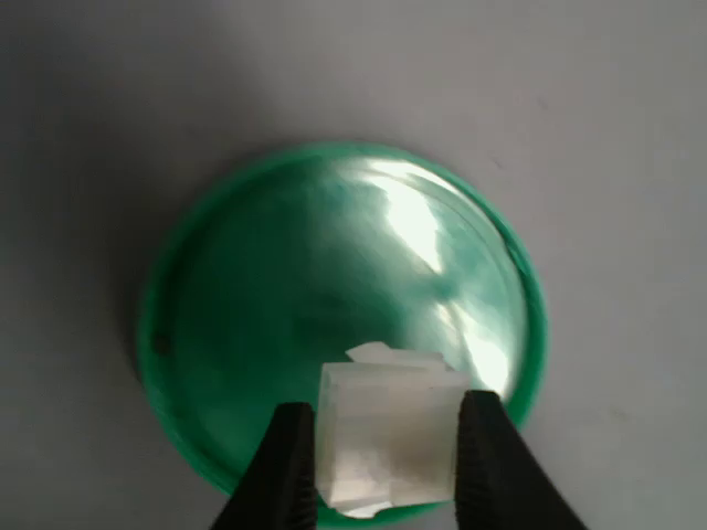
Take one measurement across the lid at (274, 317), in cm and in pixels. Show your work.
Real span ≈ 8.8 cm
Endpoints: (137, 349), (528, 259)
Span in the image = √((528 − 137)² + (349 − 259)²) = 401 px
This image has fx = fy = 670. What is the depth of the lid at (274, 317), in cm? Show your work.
Depth = focal length × real span / span in the image = 670 × 8.8 / 401 = 14.7 cm
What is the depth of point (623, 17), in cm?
13.9
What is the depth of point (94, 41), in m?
0.131
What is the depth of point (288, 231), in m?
0.142
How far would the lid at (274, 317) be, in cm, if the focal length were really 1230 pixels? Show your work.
Depth = focal length × real span / span in the image = 1230 × 8.8 / 401 = 27.0 cm
